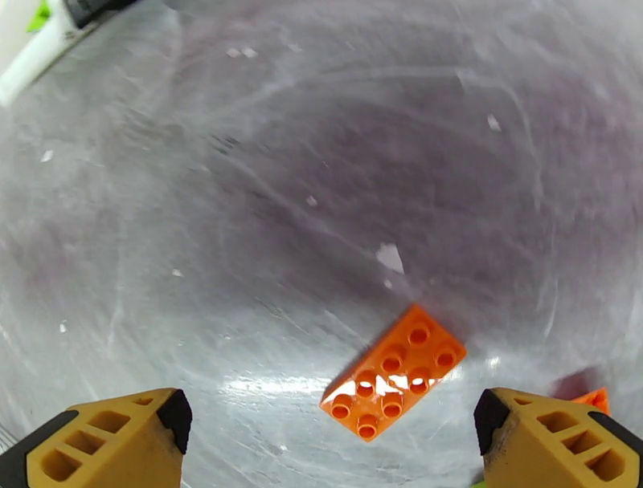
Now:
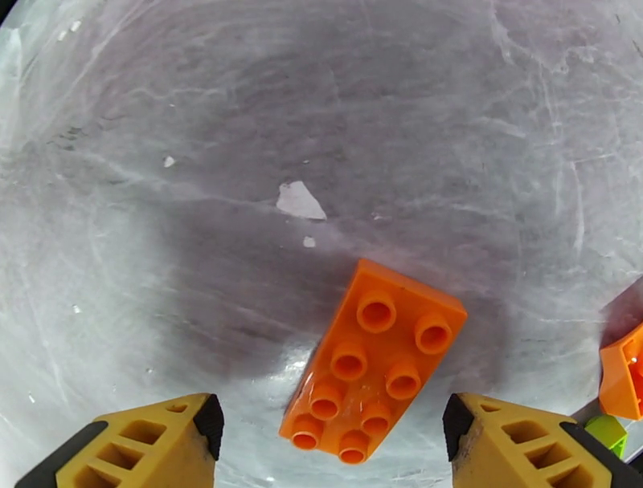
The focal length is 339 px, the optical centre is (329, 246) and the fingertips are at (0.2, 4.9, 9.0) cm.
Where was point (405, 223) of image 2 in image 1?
[446, 289]
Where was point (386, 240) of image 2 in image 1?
[433, 296]
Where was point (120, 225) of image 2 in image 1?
[253, 227]
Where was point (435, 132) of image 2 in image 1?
[480, 241]
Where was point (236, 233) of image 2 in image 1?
[343, 264]
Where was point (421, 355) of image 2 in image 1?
[435, 369]
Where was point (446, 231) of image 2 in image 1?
[468, 301]
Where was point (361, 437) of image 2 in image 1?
[375, 420]
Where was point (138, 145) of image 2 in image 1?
[290, 179]
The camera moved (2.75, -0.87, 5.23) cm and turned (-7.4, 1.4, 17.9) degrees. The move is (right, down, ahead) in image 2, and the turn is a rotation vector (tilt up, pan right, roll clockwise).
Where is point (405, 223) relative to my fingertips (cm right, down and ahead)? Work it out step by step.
Match in image 1: (446, 289)
Lens distortion: small, but the point shifts too little to triangulate reliably
Depth: about 8.6 cm
Right of the camera = (x - centre x) * depth / focal length = (405 - 329) * 8.6 / 339 = 1.9 cm
Down from the camera = (y - centre y) * depth / focal length = (223 - 246) * 8.6 / 339 = -0.6 cm
From the fingertips = (right, down, depth) - fingertips = (1.9, -0.6, 8.6) - (0.2, 4.9, 9.0) = (1.7, -5.5, -0.4) cm
Is that point where the fingertips would close? no
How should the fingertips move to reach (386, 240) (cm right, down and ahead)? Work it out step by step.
Match in image 1: (433, 296)
Lens distortion: too large to triangulate
Depth: about 8.7 cm
Right of the camera = (x - centre x) * depth / focal length = (386 - 329) * 8.7 / 339 = 1.5 cm
Down from the camera = (y - centre y) * depth / focal length = (240 - 246) * 8.7 / 339 = -0.2 cm
From the fingertips = (right, down, depth) - fingertips = (1.5, -0.2, 8.7) - (0.2, 4.9, 9.0) = (1.3, -5.1, -0.3) cm
Is that point where the fingertips would close? no
